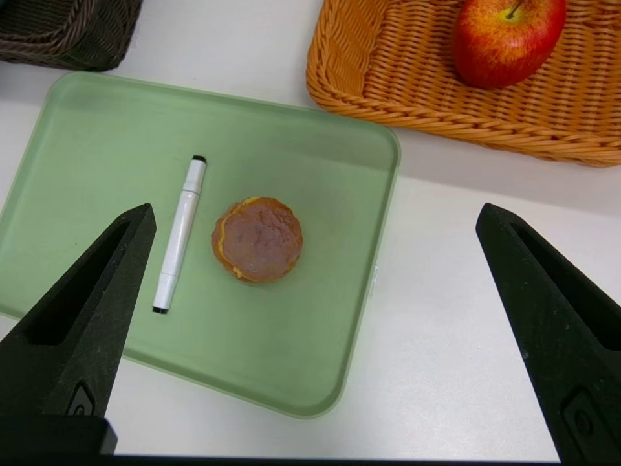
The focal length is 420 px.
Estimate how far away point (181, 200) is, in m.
0.40
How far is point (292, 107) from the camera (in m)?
0.41
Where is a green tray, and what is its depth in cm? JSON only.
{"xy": [256, 340], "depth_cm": 37.4}
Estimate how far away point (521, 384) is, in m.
0.33
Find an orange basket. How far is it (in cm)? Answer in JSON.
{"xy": [595, 112], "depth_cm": 35.3}
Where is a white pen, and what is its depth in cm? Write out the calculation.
Position in the image: (189, 196)
Opposite edges: (159, 313), (200, 156)
Apparent size = √((200 − 159)² + (313 − 156)²) = 162 px
Real size ≈ 15.4 cm
Distance = focal length × real size / apparent size = 420 × 15.4 / 162 = 39.9 cm
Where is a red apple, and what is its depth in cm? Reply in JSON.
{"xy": [506, 34], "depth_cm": 31.0}
